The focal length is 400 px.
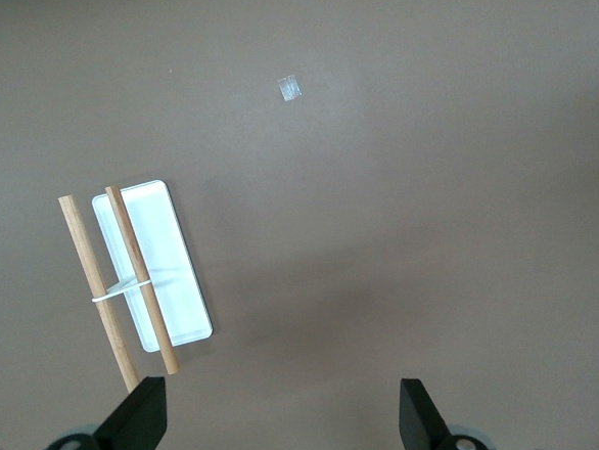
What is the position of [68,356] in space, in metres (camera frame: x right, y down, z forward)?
(-0.348, 0.199, 0.598)

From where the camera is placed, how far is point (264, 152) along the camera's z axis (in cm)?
55.9

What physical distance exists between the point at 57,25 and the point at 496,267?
0.698 meters

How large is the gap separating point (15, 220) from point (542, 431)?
2.843 ft

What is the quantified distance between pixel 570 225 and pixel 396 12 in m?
0.397

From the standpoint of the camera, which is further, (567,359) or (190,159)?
(567,359)

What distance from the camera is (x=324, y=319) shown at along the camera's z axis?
59.1 centimetres

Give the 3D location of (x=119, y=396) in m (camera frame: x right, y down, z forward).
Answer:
(-0.278, 0.264, 0.606)

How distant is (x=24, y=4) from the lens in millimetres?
534

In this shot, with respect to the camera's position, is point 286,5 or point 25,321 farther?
point 25,321

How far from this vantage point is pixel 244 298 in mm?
586

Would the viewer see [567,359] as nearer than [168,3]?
No

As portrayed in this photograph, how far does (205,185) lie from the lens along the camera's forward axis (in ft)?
1.853

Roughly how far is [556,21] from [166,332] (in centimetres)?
66.1

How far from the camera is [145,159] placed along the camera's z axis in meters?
0.560

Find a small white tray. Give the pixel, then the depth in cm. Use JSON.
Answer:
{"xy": [179, 293], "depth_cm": 58.0}

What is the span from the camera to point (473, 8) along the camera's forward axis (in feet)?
1.748

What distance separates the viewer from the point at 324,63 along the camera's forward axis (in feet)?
1.781
